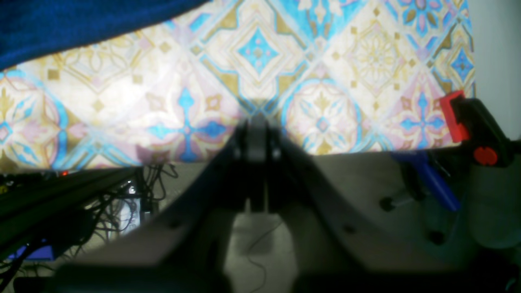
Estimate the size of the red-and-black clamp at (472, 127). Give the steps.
Physical size ~ 9.7 cm
Opposite edges: (444, 96), (507, 165)
Size in the image = sqrt((507 - 444)**2 + (165 - 96)**2) = 93 px
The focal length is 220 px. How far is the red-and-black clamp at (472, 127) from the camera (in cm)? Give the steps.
Distance = focal length * physical size / size in the image = 220 * 9.7 / 93 = 22.9 cm
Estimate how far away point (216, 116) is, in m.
0.19
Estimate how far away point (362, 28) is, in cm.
22.5
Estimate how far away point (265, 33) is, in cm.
19.8
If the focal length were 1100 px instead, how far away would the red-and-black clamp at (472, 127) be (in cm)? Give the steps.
Distance = focal length * physical size / size in the image = 1100 * 9.7 / 93 = 114.7 cm
